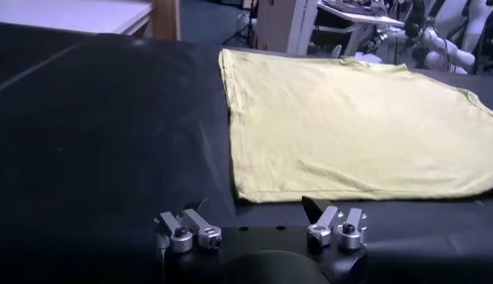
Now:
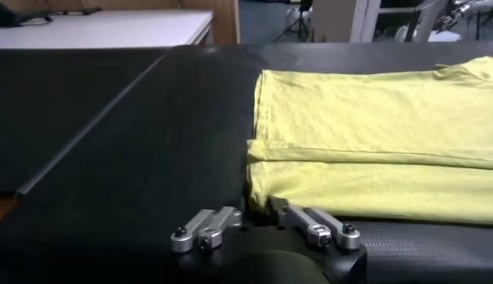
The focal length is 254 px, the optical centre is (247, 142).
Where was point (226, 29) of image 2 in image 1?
[166, 24]
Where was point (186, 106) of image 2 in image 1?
[91, 98]
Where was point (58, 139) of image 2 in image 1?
out of view
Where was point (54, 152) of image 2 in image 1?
out of view
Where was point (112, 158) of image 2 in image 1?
out of view
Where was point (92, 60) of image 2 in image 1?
out of view
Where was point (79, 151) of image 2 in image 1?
out of view
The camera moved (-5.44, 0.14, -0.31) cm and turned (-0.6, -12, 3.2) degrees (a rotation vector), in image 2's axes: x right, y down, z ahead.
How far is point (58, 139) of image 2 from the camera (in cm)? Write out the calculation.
Match in image 1: out of view, so can't triangulate
Depth by eye ≈ 37.2 cm
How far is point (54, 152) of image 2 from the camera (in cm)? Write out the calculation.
Match in image 1: out of view, so can't triangulate
Depth by eye ≈ 34.7 cm
